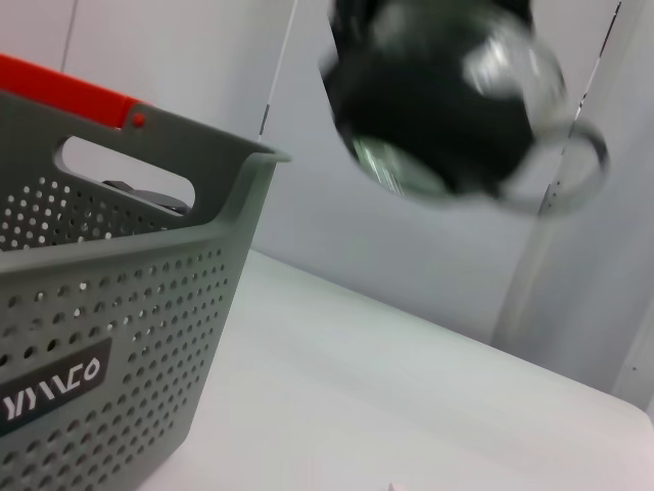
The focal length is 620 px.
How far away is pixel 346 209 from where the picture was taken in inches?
35.03

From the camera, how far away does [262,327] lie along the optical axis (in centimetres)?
63.2

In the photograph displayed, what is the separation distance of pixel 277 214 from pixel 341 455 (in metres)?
0.52

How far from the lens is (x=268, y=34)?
2.730 feet

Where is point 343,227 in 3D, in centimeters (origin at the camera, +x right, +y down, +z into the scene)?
(3.4, -3.1, 89.5)

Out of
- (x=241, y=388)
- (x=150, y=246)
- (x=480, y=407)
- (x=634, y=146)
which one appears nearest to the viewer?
(x=150, y=246)

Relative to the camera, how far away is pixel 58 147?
1.447 ft

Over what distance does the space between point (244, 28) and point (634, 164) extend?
52.3 centimetres

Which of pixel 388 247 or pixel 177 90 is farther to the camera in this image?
pixel 388 247

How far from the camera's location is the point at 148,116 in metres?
0.42

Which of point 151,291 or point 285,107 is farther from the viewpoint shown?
point 285,107

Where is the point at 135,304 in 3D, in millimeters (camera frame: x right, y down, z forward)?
(-77, 23, 259)

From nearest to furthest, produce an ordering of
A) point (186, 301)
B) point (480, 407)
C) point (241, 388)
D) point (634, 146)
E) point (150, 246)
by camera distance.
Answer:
1. point (150, 246)
2. point (186, 301)
3. point (241, 388)
4. point (480, 407)
5. point (634, 146)

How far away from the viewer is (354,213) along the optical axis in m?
0.89

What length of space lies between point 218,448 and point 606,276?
2.073ft

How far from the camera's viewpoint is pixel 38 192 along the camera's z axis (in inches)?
17.56

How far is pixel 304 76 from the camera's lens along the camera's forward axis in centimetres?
87.4

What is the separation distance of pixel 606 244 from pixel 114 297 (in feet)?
2.45

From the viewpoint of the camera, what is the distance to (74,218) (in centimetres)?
44.2

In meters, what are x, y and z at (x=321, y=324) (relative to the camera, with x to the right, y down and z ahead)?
(0.001, 0.084, 0.693)

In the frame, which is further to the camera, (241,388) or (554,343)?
(554,343)

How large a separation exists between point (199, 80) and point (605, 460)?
0.57 metres

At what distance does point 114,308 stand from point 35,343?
0.128ft
